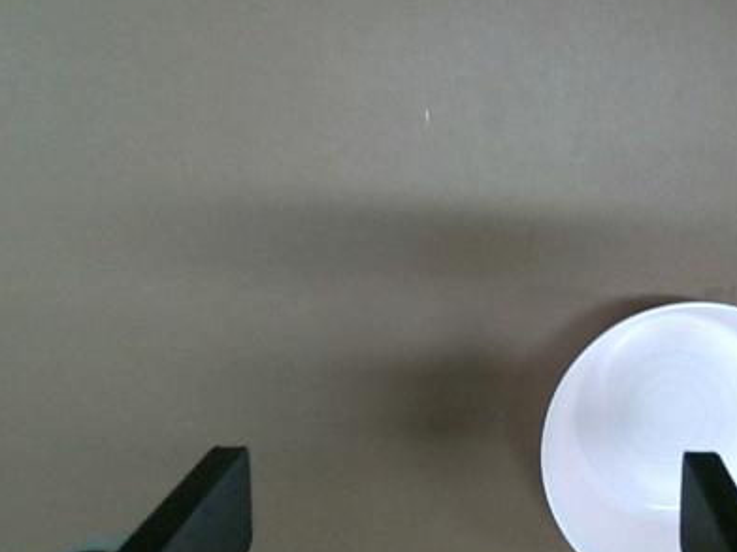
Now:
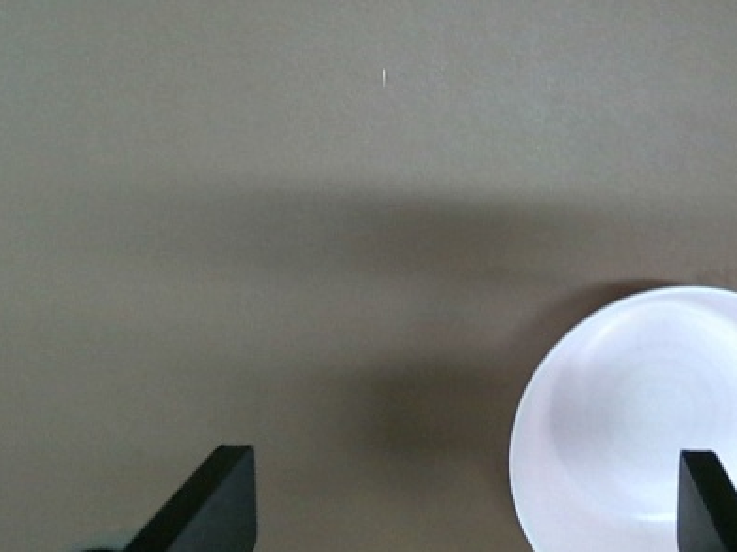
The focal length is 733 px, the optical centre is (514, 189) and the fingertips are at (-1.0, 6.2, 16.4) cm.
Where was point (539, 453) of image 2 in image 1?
[566, 449]
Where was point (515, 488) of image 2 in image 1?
[546, 480]
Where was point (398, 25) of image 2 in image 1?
[438, 71]
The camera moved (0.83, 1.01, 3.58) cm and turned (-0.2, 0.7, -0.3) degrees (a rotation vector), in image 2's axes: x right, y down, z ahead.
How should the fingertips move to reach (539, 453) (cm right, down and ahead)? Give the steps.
In image 1: (566, 449)
Lens distortion: small
With the camera's turn undone = (566, 449) rotated by (0.2, -0.7, 0.3) degrees = (556, 446)
Disparity in x = 556 - 539 = 17 px
Pixels from centre = 556 - 514 = 42 px
Depth = (focal length × move right - pixels from centre × move ahead) / disparity = (733 × 0.83 - 42 × 3.58) / 17 = (608.39 - 150.36) / 17 = 458.03 / 17 = 26.9 cm
Right of the camera = (x - centre x) × depth / focal length = (539 - 514) × 26.9 / 733 = 0.9 cm
Down from the camera = (y - centre y) × depth / focal length = (453 - 189) × 26.9 / 733 = 9.7 cm
Offset = (right, down, depth) - fingertips = (0.9, 9.7, 26.9) - (-1.0, 6.2, 16.4) = (1.9, 3.5, 10.5) cm
Would the fingertips close on that exact spot? no
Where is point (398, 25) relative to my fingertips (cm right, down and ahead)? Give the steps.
In image 1: (438, 71)
Lens distortion: small
With the camera's turn undone = (438, 71) rotated by (0.2, -0.7, 0.3) degrees = (430, 68)
Disparity in y = 68 - 25 = 43 px
Pixels from centre = 68 - 189 = -121 px
Depth = (focal length × move down - pixels from centre × move ahead) / disparity = (733 × 1.01 - (-121) × 3.58) / 43 = (740.33 - (-433.18)) / 43 = 1173.51 / 43 = 27.3 cm
Right of the camera = (x - centre x) × depth / focal length = (398 - 514) × 27.3 / 733 = -4.3 cm
Down from the camera = (y - centre y) × depth / focal length = (25 - 189) × 27.3 / 733 = -6.1 cm
Offset = (right, down, depth) - fingertips = (-4.3, -6.1, 27.3) - (-1.0, 6.2, 16.4) = (-3.3, -12.3, 10.9) cm
Would the fingertips close on that exact spot? no
